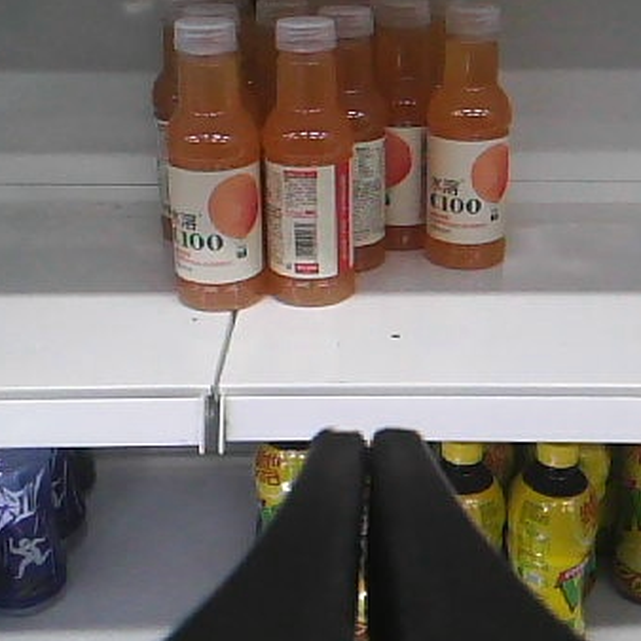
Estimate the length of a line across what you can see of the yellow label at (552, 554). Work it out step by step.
True size ≈ 5.8 cm
Edge pixels: (509, 549), (588, 559)
Size in pixels = √((588 - 509)² + (559 - 549)²) = 80 px
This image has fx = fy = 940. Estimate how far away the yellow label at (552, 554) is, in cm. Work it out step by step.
Depth = focal length · true size / size in pixels = 940 · 5.8 / 80 = 68.2 cm
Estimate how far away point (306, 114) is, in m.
0.631
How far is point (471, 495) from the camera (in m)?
0.691
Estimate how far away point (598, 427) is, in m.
0.576
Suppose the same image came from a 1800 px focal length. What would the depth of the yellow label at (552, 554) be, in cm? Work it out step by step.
Depth = focal length · true size / size in pixels = 1800 · 5.8 / 80 = 130.5 cm
